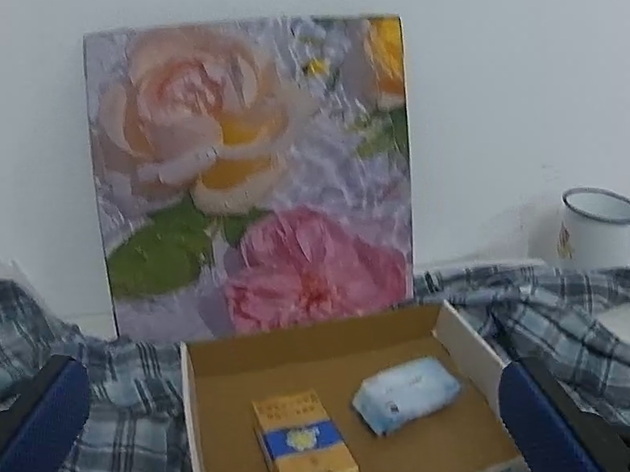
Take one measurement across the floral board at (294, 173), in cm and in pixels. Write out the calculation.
Physical size ≈ 29.4 cm
Edges: (96, 189), (409, 165)
Apparent size = sqrt((409 - 96)^2 + (189 - 165)^2) = 314 px
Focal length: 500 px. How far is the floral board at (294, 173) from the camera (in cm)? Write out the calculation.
Distance = focal length * physical size / apparent size = 500 * 29.4 / 314 = 46.8 cm
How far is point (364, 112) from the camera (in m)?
0.454
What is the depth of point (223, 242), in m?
0.450
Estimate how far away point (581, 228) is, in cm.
50.1
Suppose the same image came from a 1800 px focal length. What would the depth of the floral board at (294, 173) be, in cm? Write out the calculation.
Distance = focal length * physical size / apparent size = 1800 * 29.4 / 314 = 168.5 cm
